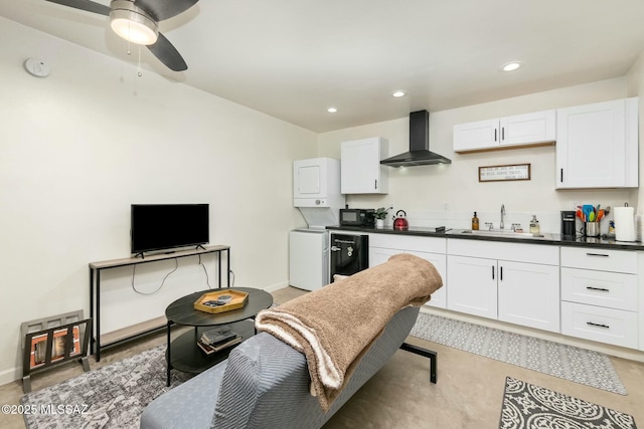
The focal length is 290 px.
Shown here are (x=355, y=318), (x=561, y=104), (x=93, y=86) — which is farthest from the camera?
(x=561, y=104)

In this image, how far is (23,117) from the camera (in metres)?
2.15

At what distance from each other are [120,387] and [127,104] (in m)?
2.38

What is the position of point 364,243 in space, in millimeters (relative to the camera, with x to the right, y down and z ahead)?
(560, 382, 3748)

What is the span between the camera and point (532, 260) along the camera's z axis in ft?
8.92

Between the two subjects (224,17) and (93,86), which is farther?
(93,86)

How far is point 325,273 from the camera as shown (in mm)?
4156

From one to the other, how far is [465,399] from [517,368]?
0.71m

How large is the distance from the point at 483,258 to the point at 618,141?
158 centimetres

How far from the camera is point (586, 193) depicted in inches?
119

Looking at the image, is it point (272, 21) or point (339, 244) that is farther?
point (339, 244)

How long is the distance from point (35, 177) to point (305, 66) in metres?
2.37

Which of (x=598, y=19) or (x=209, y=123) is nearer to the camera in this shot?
(x=598, y=19)

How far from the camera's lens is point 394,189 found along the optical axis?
4.30 m

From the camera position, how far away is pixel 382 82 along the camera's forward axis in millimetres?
3008

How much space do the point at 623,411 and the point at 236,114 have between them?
14.1 ft

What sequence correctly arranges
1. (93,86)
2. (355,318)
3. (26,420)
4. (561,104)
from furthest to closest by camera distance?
(561,104), (93,86), (26,420), (355,318)

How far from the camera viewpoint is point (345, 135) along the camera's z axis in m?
4.79

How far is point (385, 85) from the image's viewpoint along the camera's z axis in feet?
10.1

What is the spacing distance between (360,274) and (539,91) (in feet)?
10.8

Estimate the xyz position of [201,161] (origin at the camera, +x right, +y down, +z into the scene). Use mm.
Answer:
(-1381, -613, 3287)

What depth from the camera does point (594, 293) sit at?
8.07 feet

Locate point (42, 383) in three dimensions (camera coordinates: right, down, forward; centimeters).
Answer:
(-203, 123, 208)
